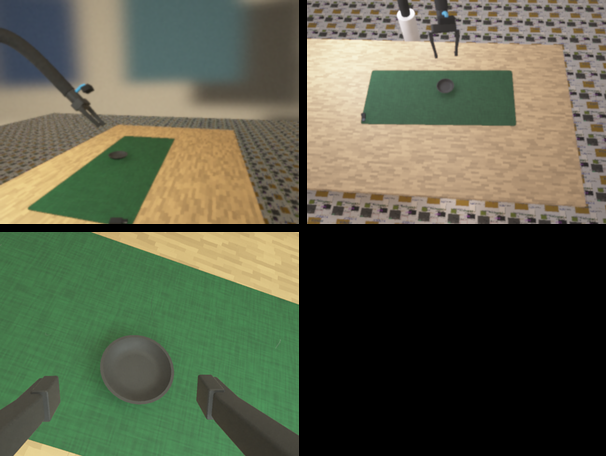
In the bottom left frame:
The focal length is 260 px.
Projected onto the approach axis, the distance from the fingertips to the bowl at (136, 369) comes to 0.14 m.
